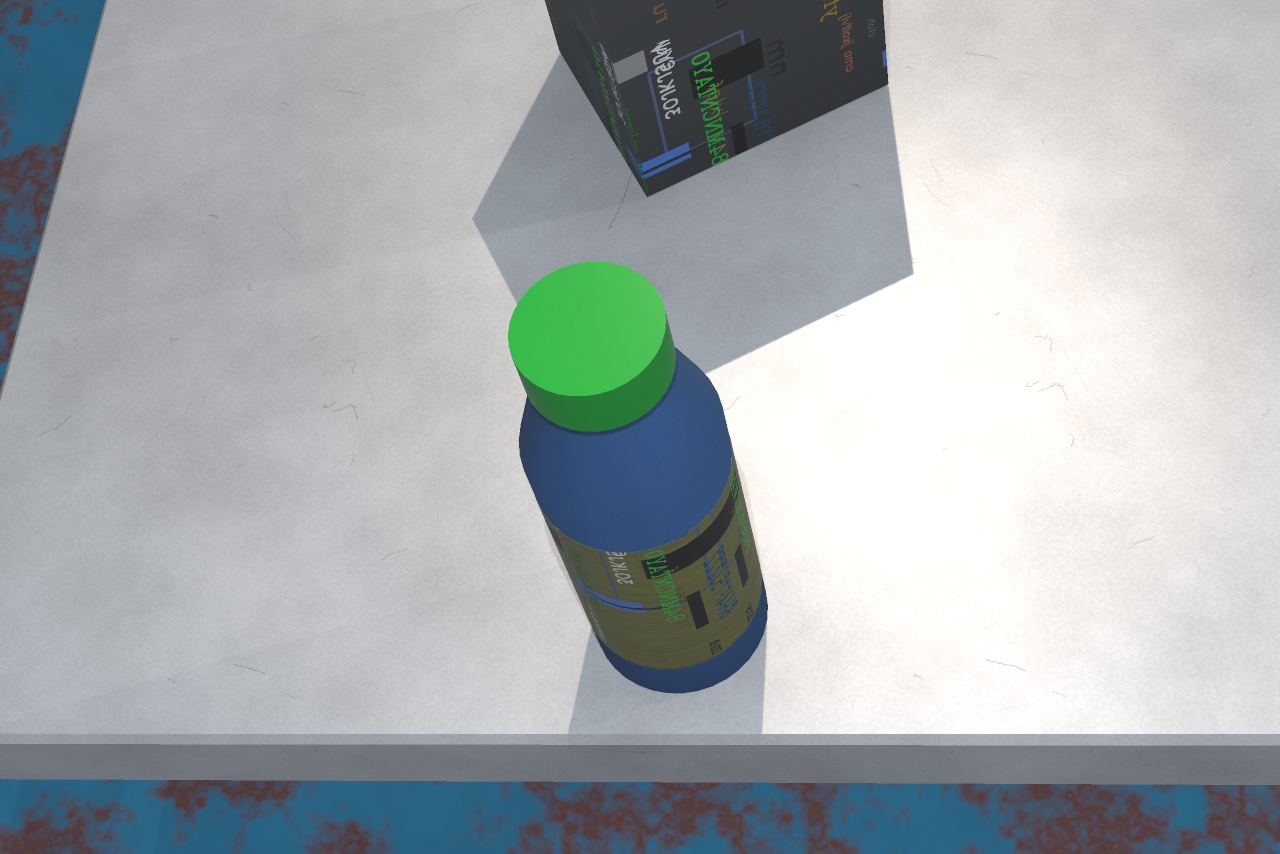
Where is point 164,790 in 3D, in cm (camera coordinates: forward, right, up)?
(127.9, -32.3, -24.7)

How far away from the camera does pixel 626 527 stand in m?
0.375

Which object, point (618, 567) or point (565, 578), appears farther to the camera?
point (565, 578)

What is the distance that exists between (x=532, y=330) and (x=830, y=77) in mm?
196

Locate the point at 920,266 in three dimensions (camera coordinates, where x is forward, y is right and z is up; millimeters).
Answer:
(499, 74, 43)

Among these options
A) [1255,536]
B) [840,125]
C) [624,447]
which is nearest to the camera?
[624,447]

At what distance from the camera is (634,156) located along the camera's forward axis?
51.2 cm

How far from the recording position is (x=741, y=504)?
1.332 ft

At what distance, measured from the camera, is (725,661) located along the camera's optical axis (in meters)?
0.441

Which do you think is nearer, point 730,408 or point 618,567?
point 618,567

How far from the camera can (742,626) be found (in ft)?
1.426

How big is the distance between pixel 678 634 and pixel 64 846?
96.8 cm

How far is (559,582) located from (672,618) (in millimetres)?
63

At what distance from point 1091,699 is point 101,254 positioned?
305 millimetres

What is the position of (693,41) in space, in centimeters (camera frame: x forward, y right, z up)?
(48.2, 1.4, 9.9)

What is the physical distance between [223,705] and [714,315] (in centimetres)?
16.2

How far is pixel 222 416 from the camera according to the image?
0.510 meters

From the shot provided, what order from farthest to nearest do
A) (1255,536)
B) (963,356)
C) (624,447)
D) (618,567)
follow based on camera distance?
(963,356)
(1255,536)
(618,567)
(624,447)

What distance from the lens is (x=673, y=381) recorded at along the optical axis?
36.2 centimetres

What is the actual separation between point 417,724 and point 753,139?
187mm

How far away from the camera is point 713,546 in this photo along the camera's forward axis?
1.300 feet

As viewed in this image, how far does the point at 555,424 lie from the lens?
361mm
